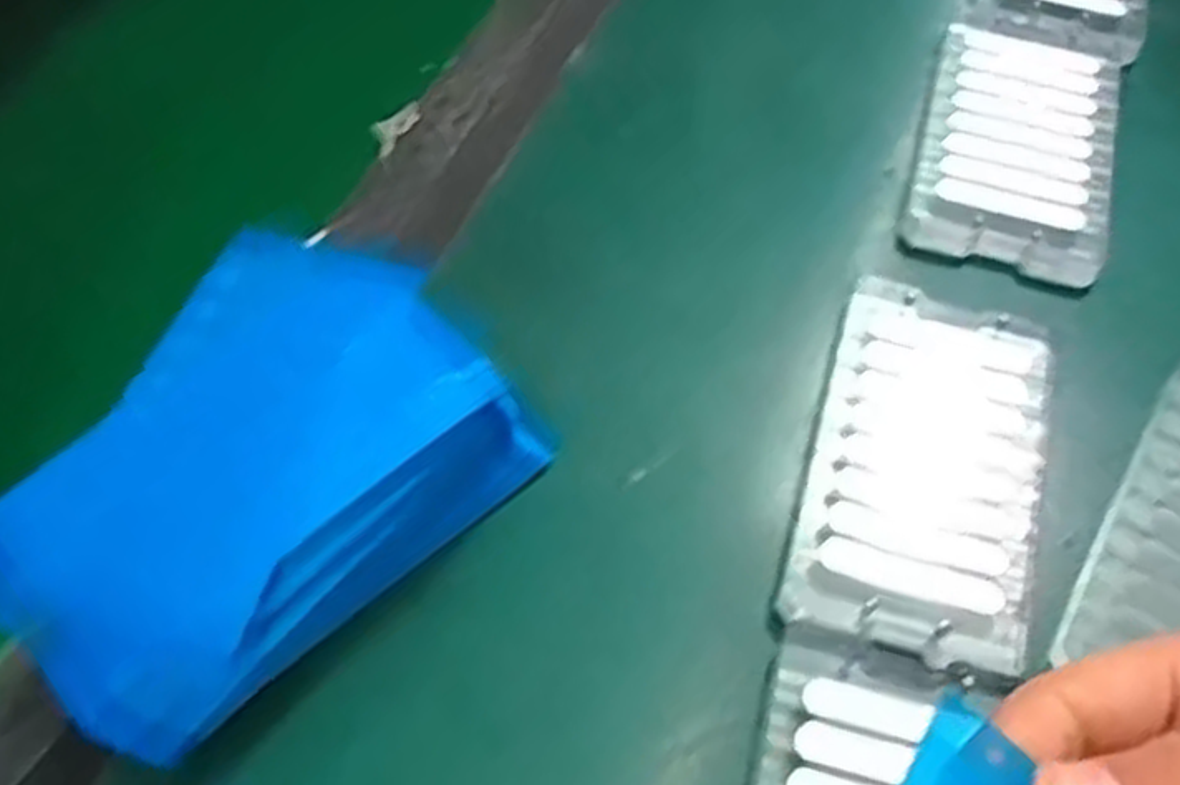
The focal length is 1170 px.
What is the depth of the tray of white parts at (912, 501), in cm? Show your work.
Endpoints: (1015, 316), (929, 668)
Physical span ≈ 10.9 cm
Apparent span = sqrt((1015 - 929)^2 + (668 - 316)^2) = 362 px
Depth = focal length * physical span / apparent span = 1170 * 10.9 / 362 = 35.2 cm
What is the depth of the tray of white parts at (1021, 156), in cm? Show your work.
Endpoints: (1049, 44), (997, 263)
Physical span ≈ 8.4 cm
Apparent span = sqrt((1049 - 997)^2 + (263 - 44)^2) = 225 px
Depth = focal length * physical span / apparent span = 1170 * 8.4 / 225 = 43.7 cm
